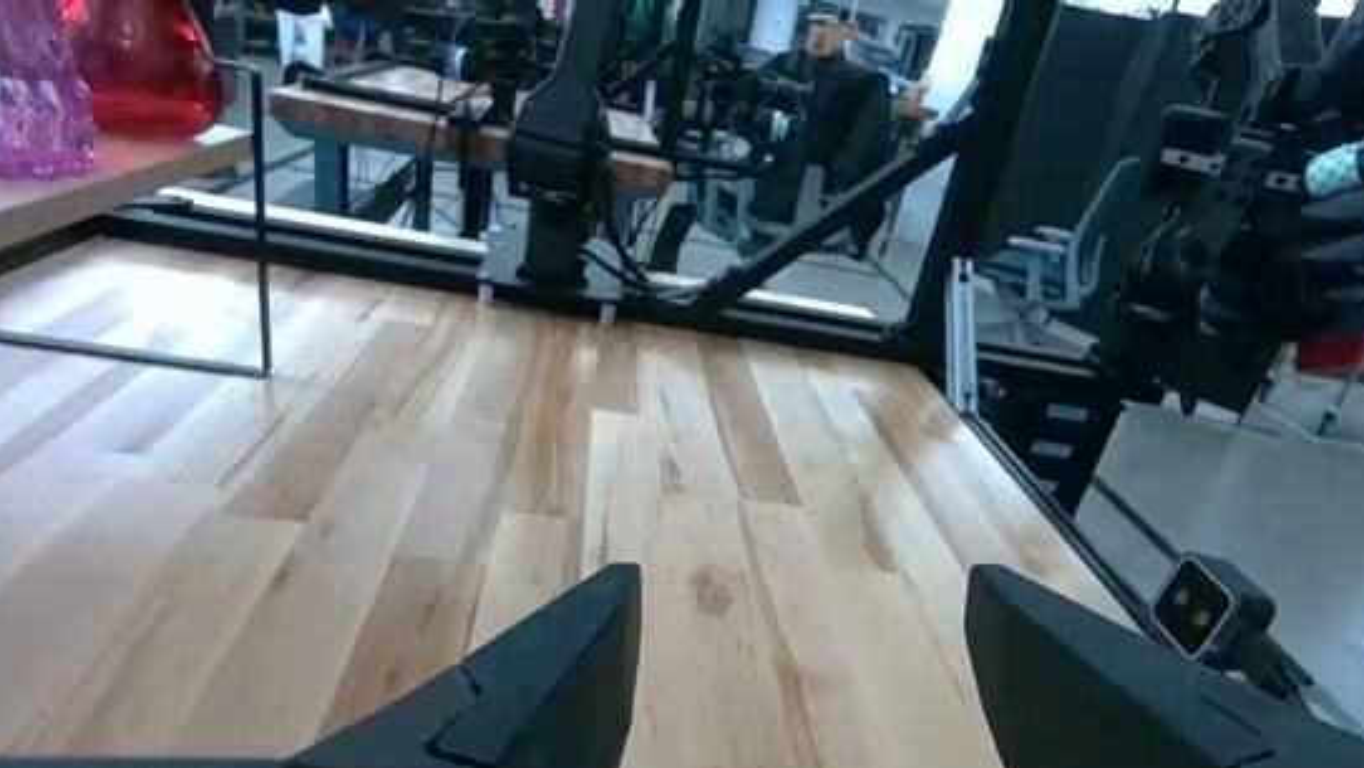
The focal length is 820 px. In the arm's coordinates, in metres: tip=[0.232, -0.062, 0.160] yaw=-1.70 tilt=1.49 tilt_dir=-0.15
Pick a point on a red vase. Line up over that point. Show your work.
Red vase: at (142, 49)
Where the gripper would land: below the picture
Offset right in the picture ≈ -0.298 m
Offset up in the picture ≈ 0.323 m
Picture right, in the arm's axes = (cos(yaw), sin(yaw)) = (cos(-1.70), sin(-1.70)) = (-0.129, -0.992)
Picture up, in the arm's axes = (-sin(yaw), cos(yaw)) = (0.992, -0.129)
Move = offset right * picture right + offset up * picture up = -0.298 * (-0.129, -0.992) + 0.323 * (0.992, -0.129) = (0.359, 0.254) m
Target = tip + move = (0.232, -0.062) + (0.359, 0.254) = (0.591, 0.192) m
Distance to move = sqrt(0.359^2 + 0.254^2) = 0.440 m
Lined up before moving (within 0.02 m)? 0.440 >= 0.02, so no
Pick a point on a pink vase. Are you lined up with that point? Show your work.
Pink vase: at (13, 114)
Where the gripper would land: below the picture
Offset right in the picture ≈ -0.276 m
Offset up in the picture ≈ 0.219 m
Picture right, in the arm's axes = (cos(yaw), sin(yaw)) = (cos(-1.70), sin(-1.70)) = (-0.129, -0.992)
Picture up, in the arm's axes = (-sin(yaw), cos(yaw)) = (0.992, -0.129)
Move = offset right * picture right + offset up * picture up = -0.276 * (-0.129, -0.992) + 0.219 * (0.992, -0.129) = (0.253, 0.246) m
Target = tip + move = (0.232, -0.062) + (0.253, 0.246) = (0.485, 0.184) m
Distance to move = sqrt(0.253^2 + 0.246^2) = 0.353 m
Lined up (within 0.02 m)? 0.353 >= 0.02, so no
